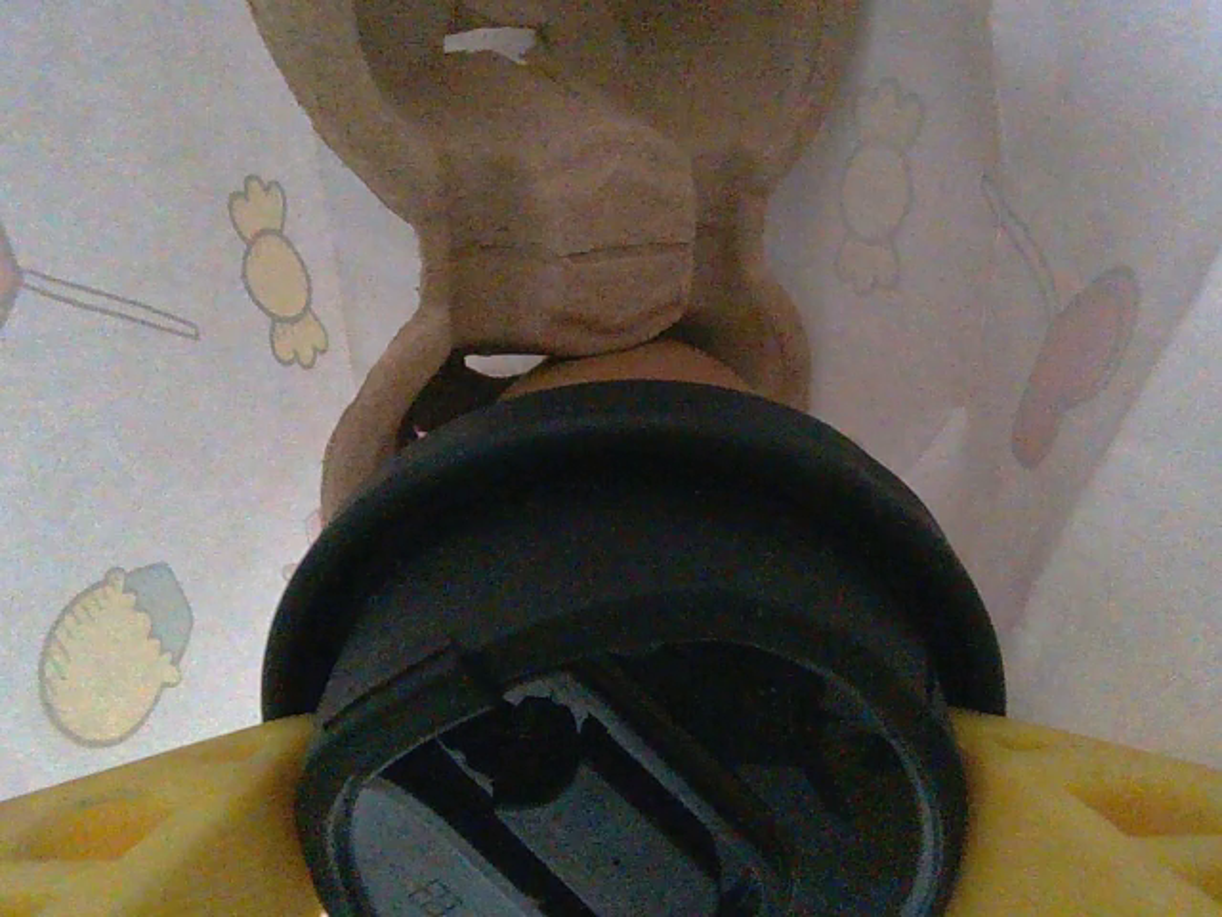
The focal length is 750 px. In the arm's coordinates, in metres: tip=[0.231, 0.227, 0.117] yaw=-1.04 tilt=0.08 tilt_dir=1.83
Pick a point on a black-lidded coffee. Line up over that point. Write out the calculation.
Black-lidded coffee: at (631, 554)
Where the gripper would land: (626, 742)
Gap right in the picture: about 0.002 m
Gap up in the picture: about 0.036 m
Picture right, in the arm's axes = (cos(yaw), sin(yaw)) = (cos(-1.04), sin(-1.04)) = (0.506, -0.862)
Picture up, in the arm's axes = (-sin(yaw), cos(yaw)) = (0.862, 0.506)
Move = gap right * picture right + gap up * picture up = 0.002 * (0.506, -0.862) + 0.036 * (0.862, 0.506) = (0.032, 0.016) m
New position = tip + move = (0.231, 0.227) + (0.032, 0.016) = (0.263, 0.243) m
Length of the move = sqrt(0.032^2 + 0.016^2) = 0.036 m
Lined up before moving (within 0.02 m)? 0.036 >= 0.02, so no
